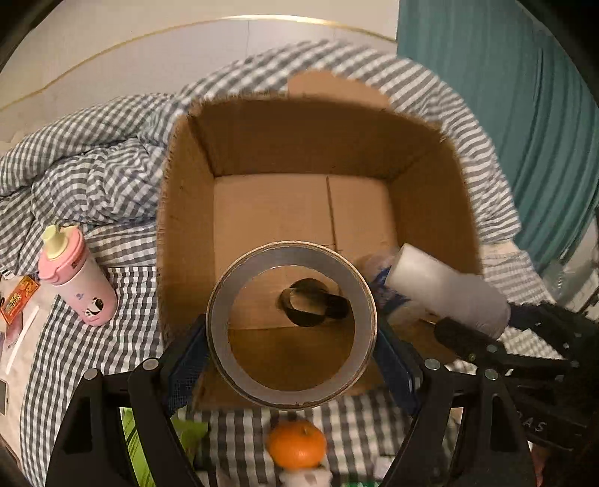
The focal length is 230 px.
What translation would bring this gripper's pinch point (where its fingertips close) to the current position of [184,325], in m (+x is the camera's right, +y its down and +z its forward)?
(-0.085, 0.021, 0.033)

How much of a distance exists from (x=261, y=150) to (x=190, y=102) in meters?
0.10

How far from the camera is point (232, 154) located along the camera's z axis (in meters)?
0.24

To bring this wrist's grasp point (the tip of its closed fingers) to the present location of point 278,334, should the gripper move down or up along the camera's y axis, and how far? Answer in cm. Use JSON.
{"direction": "down", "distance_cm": 5.9}

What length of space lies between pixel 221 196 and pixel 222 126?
0.381 feet

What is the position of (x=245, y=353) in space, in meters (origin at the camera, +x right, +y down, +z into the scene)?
(-0.048, 0.099, 0.215)

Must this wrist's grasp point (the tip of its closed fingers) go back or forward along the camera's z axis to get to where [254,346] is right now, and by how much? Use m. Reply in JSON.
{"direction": "forward", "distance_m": 0.102}

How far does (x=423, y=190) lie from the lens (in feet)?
0.84

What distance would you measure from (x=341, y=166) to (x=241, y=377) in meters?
0.28

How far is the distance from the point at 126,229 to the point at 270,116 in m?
0.28

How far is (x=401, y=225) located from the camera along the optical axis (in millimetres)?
310

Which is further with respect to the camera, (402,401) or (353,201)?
(353,201)

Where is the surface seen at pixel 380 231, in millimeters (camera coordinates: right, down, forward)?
(130, -35, 323)

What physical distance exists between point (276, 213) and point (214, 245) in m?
0.09

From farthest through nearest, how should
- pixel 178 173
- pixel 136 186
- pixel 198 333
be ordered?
pixel 136 186 → pixel 178 173 → pixel 198 333

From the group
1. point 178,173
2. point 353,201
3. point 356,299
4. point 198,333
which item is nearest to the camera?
point 198,333

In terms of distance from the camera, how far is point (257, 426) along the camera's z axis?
0.616ft

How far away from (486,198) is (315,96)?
0.41 m

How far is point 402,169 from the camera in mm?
292

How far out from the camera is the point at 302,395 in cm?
9.2

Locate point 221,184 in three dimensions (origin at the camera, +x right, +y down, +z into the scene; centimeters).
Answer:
(-9.6, -9.6, 29.3)

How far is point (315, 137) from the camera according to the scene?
0.744 feet

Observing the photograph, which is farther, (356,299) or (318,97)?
(318,97)

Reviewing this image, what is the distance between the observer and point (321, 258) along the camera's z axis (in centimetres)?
11.8

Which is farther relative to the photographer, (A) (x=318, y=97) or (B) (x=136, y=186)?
(B) (x=136, y=186)

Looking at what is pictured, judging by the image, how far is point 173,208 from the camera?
15.9 centimetres

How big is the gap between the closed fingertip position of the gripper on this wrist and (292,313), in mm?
148
